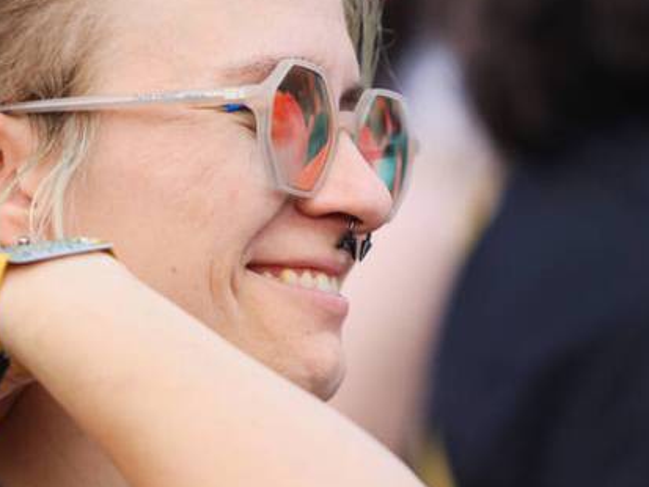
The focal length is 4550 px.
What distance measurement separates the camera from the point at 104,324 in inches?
119

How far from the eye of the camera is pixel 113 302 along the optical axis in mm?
3038

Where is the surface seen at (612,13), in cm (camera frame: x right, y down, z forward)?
(41, -33, 653)

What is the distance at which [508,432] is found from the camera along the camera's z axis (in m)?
5.78

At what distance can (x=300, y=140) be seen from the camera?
11.1 feet

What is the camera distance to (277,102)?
334cm

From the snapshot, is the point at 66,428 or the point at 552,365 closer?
the point at 66,428

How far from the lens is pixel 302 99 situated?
3370 mm

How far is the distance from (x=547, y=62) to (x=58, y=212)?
332 cm

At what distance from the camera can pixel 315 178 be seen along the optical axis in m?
3.41

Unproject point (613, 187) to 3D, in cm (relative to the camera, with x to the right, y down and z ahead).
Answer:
(39, -8, 620)

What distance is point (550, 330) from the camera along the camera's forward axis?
5.78 metres

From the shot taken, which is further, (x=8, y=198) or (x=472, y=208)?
(x=472, y=208)

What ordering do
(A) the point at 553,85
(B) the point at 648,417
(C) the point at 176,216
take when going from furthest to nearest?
(A) the point at 553,85 > (B) the point at 648,417 > (C) the point at 176,216

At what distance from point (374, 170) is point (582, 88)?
2.96 m

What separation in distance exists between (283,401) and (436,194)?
14.1ft

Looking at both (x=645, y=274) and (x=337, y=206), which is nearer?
(x=337, y=206)

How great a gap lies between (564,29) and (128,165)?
11.2 ft

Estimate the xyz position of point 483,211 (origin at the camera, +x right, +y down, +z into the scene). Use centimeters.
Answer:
(23, -5, 662)

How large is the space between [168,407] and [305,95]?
48cm

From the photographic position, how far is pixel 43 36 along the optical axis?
3.46m

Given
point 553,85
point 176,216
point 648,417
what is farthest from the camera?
point 553,85

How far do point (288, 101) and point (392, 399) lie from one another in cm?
357
